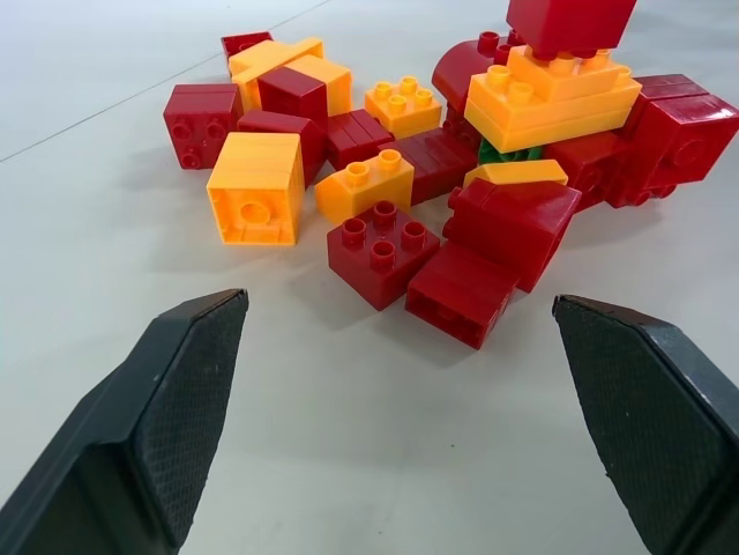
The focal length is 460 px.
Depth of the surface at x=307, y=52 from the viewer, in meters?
Roughly 0.246 meters from the viewpoint.

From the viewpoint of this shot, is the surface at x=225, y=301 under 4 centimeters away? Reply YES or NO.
NO

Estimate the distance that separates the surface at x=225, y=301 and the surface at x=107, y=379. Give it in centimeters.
2.7 centimeters or so.

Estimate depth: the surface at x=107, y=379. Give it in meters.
That's 0.065 meters.

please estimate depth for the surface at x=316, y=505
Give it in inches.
Depth: 4.9 inches.

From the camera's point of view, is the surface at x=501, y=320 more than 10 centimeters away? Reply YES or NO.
YES

